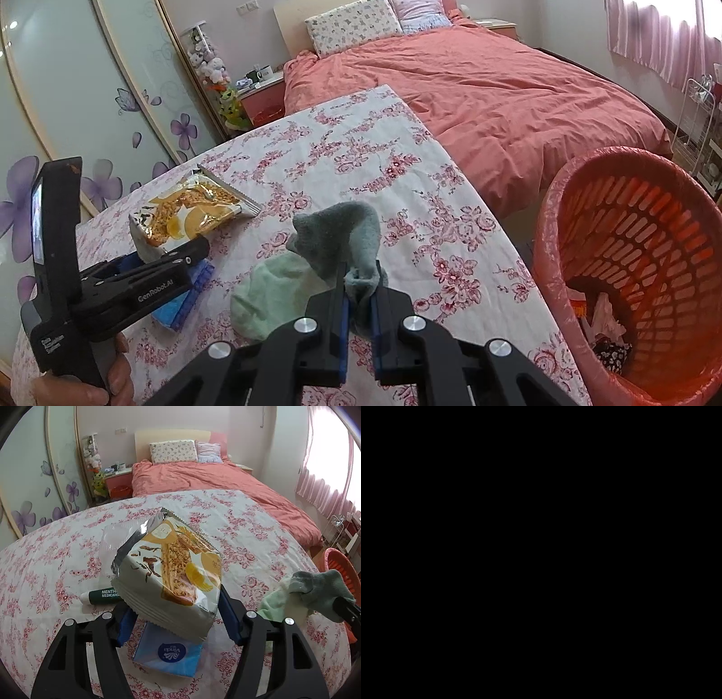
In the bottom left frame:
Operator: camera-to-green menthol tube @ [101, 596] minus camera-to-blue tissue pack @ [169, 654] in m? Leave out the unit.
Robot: 0.040
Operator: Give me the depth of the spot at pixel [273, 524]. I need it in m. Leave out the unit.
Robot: 0.243
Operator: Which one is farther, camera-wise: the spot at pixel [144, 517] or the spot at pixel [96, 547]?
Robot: spot at pixel [144, 517]
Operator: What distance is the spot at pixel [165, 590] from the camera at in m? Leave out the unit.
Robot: 0.079
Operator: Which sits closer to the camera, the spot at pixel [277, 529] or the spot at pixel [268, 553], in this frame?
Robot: spot at pixel [268, 553]
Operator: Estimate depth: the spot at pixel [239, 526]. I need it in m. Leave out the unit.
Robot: 0.230
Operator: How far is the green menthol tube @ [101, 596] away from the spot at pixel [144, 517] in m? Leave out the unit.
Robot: 0.164
